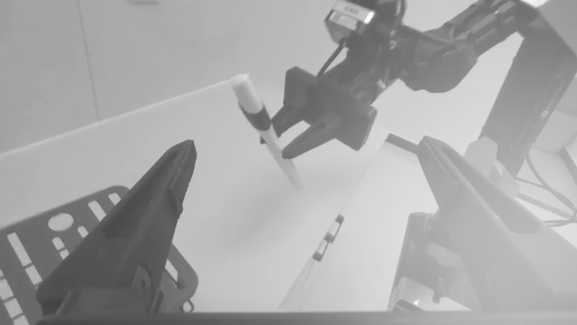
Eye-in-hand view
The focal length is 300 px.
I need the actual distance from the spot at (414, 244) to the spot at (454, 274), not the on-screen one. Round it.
7 cm.
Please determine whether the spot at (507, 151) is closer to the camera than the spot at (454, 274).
Yes.
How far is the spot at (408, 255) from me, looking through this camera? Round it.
49 cm.
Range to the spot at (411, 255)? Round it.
49 cm.
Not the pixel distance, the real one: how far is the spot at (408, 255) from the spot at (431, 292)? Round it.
6 cm.
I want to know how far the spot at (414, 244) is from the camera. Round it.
50 cm.
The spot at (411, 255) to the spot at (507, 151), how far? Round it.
21 cm.
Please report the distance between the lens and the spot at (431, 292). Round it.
45 cm.
